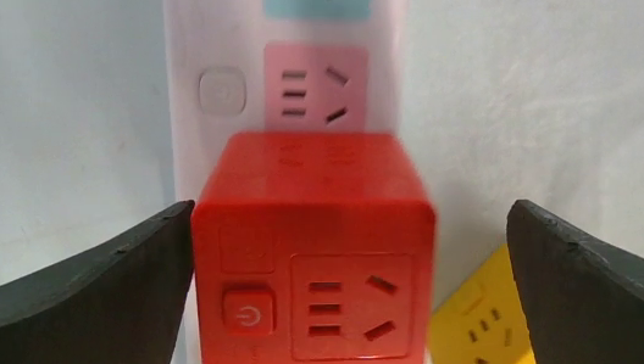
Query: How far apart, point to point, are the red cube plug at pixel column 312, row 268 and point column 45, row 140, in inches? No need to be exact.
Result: 6
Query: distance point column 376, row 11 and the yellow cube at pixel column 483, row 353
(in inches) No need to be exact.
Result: 5
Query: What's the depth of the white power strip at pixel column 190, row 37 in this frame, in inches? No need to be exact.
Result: 7
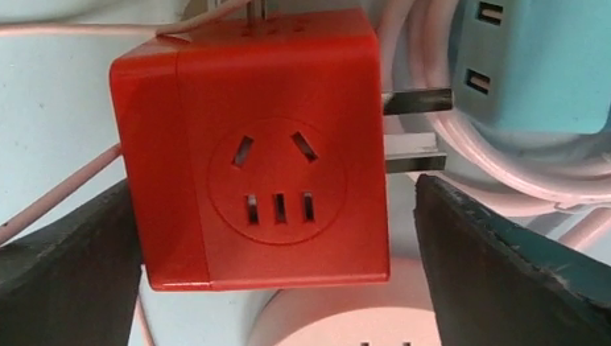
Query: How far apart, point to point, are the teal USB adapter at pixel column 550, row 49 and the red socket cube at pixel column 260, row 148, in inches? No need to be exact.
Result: 3
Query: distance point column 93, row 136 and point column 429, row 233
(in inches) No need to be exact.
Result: 5
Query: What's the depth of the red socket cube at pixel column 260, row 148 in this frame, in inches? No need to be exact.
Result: 5
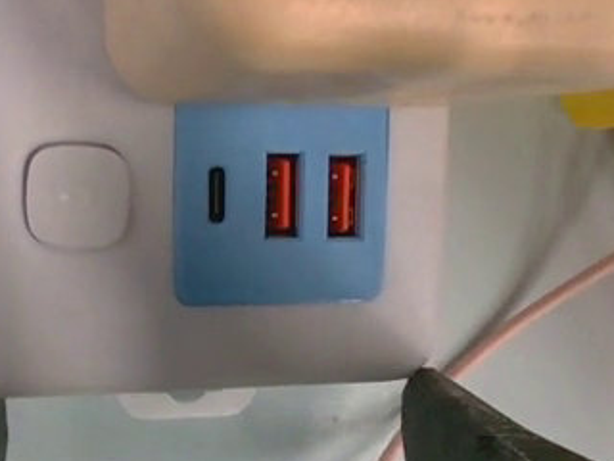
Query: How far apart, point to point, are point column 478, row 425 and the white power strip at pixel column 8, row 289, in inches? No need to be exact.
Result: 3
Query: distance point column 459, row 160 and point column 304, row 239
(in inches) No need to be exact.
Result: 2
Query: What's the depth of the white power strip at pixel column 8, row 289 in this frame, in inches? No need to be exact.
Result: 4
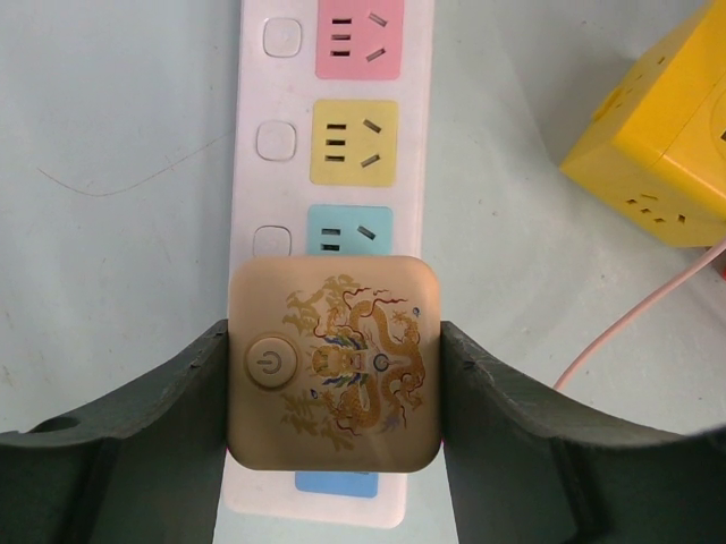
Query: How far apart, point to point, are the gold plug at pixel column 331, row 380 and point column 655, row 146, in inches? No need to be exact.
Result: 5
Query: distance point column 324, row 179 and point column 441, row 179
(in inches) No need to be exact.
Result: 2
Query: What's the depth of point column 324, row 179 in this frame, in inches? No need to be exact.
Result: 8
